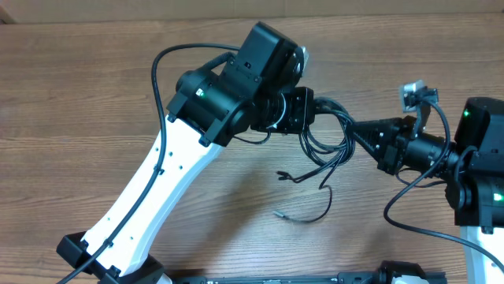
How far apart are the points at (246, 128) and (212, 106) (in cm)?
6.6
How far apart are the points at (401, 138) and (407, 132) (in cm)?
2.5
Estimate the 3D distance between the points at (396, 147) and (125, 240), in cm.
37.8
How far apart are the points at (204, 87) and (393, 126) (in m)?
0.308
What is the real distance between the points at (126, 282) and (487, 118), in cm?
46.7
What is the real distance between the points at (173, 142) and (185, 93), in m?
0.054
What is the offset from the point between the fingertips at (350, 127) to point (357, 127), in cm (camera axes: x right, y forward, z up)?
0.7, -1.6, -0.1
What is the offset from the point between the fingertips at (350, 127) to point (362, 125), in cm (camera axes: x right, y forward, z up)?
1.4, -2.5, 0.2
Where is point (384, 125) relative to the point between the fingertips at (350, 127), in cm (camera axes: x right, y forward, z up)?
3.9, -5.3, 0.1
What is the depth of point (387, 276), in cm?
70.0
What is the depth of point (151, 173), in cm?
38.6
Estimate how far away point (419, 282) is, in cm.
65.3
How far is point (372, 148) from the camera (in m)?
0.580
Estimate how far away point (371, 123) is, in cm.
58.3
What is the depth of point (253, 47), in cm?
41.6
